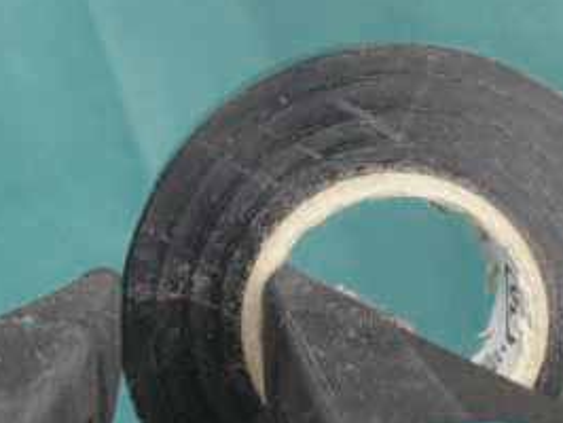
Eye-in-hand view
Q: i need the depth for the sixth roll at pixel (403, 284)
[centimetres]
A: 46.1 cm
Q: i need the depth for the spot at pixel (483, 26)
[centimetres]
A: 45.7 cm
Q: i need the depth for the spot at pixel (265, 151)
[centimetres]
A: 15.6 cm
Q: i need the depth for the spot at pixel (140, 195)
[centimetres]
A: 45.7 cm
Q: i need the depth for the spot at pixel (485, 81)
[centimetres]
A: 15.5 cm
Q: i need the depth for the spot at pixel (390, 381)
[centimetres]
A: 11.6 cm
